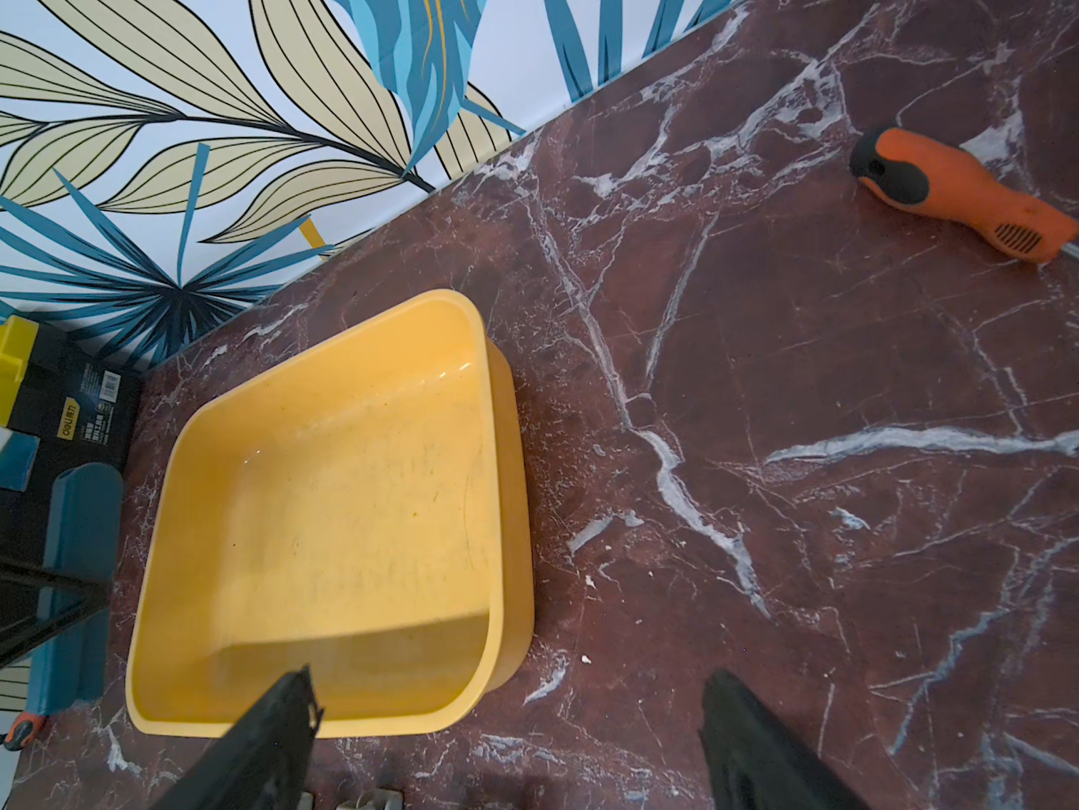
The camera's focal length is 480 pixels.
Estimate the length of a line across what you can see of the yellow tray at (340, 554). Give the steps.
Physical span ≈ 25.2 cm
Opposite edges: (322, 343), (331, 735)
Span in the image = sqrt((331 - 322)^2 + (735 - 343)^2) = 392 px
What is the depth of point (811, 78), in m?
0.314
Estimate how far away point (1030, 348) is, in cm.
22.0
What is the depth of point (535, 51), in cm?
41.3
